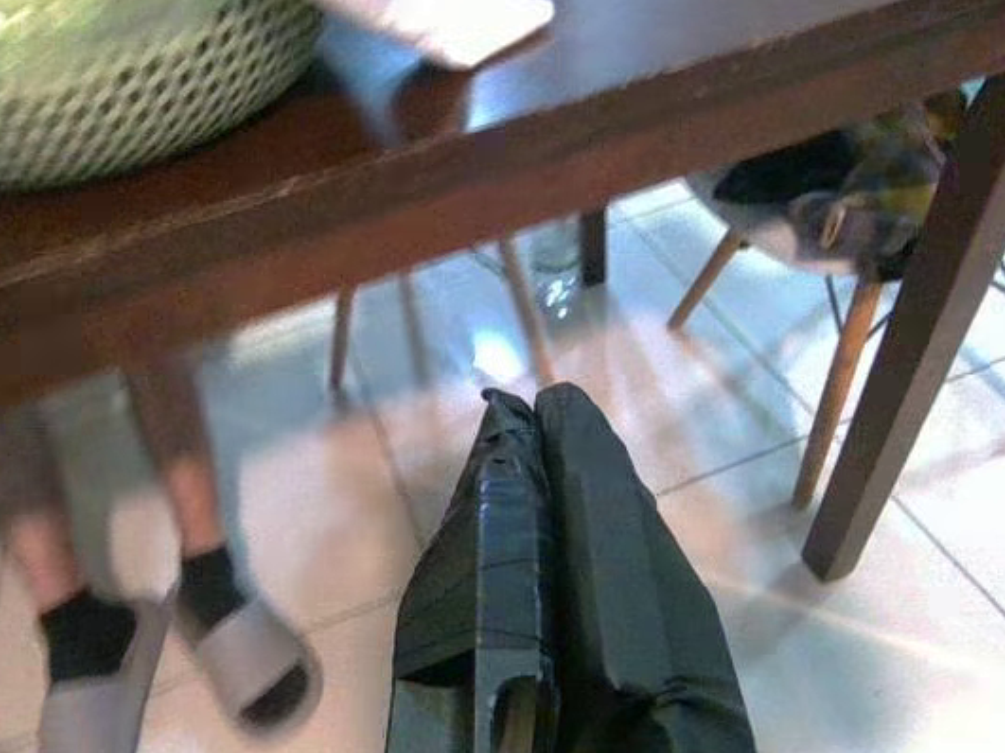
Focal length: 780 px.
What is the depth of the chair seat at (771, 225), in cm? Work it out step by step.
Physical size ≈ 4.8 cm
Edge pixels: (755, 247), (786, 207)
Size in pixels = √((786 − 755)² + (247 − 207)²) = 51 px
Depth = focal length × physical size ÷ size in pixels = 780 × 4.8 ÷ 51 = 73.4 cm
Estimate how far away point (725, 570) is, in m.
0.93
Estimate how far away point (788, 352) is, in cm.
116.1
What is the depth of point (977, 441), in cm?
101.3
